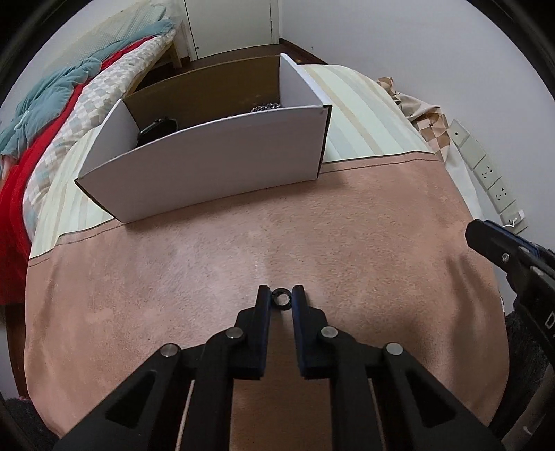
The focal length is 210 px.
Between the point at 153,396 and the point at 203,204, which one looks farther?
the point at 203,204

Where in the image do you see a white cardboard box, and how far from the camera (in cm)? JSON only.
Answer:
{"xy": [208, 160], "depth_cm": 12.3}

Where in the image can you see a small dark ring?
[281, 298]

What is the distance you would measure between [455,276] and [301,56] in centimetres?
194.6

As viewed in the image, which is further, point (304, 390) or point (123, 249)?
point (123, 249)

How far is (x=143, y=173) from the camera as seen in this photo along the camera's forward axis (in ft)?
0.373

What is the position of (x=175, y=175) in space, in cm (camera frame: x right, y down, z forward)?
(-6.9, -4.0, 12.6)

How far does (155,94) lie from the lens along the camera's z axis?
0.155m

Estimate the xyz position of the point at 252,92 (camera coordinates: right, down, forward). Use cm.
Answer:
(-2.9, -15.3, 18.8)

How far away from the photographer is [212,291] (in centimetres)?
13.2

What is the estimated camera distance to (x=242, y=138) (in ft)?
0.379

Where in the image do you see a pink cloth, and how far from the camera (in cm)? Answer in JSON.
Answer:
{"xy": [173, 278], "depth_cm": 13.6}

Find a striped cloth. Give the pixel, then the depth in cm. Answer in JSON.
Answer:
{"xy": [364, 115], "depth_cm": 21.1}

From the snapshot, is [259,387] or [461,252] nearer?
[259,387]

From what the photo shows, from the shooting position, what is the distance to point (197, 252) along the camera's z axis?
0.144 meters

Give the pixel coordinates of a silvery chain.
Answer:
(265, 107)

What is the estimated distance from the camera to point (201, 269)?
0.139 meters

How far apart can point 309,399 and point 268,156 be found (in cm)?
15.8

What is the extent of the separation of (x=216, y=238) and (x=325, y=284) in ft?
0.268

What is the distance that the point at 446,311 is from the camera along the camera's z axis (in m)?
0.118

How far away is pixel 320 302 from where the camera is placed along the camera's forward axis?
12.8 centimetres

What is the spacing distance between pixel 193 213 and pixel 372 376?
158 mm
